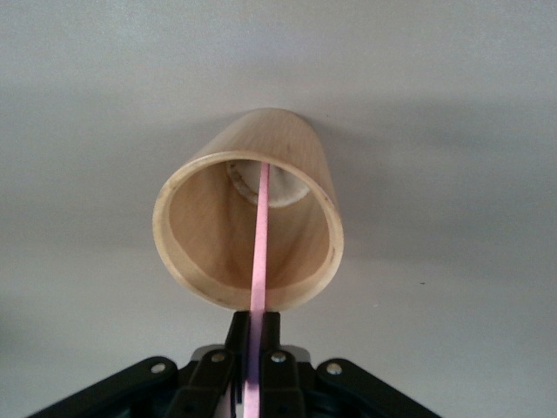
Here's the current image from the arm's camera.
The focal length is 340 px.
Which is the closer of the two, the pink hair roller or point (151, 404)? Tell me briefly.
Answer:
This photo doesn't show any pink hair roller.
Find the pink chopstick. Give the pixel, then the depth in m.
Answer:
(260, 253), 0.158m
I want to know how far point (137, 170) is from the camera. Tell me briefly.
Answer:
The camera is 0.274m from point (137, 170).
